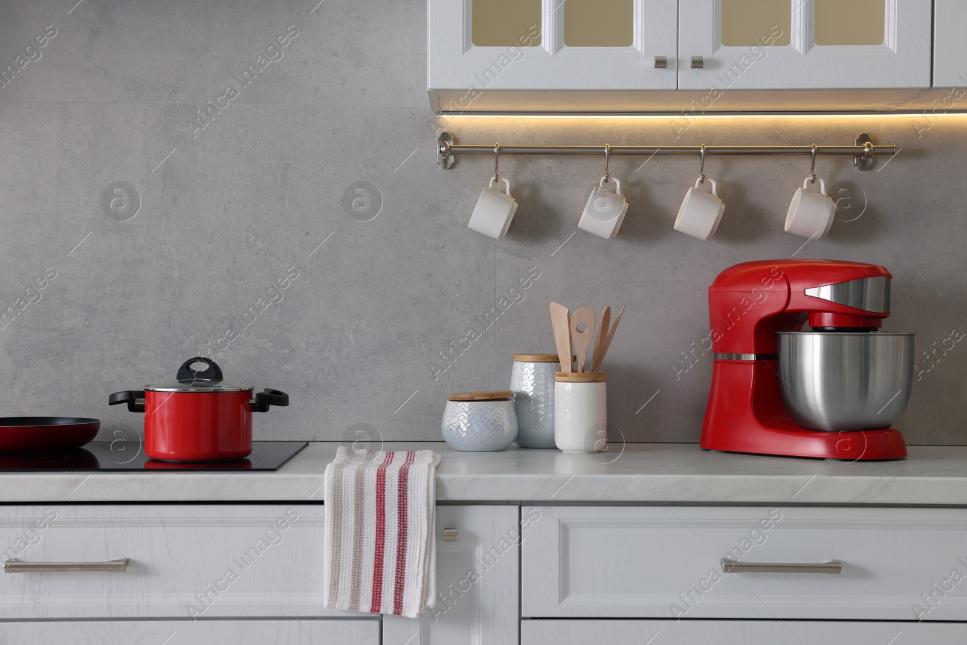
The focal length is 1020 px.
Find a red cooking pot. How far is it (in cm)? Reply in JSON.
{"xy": [198, 414], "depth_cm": 165.2}
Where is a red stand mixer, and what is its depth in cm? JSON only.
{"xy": [805, 367], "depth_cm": 172.8}
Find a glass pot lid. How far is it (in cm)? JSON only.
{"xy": [199, 379], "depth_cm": 168.8}
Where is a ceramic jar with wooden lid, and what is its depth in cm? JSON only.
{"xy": [534, 398], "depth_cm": 187.3}
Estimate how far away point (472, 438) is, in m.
1.804
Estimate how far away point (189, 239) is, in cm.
202.1
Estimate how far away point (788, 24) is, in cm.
178.1
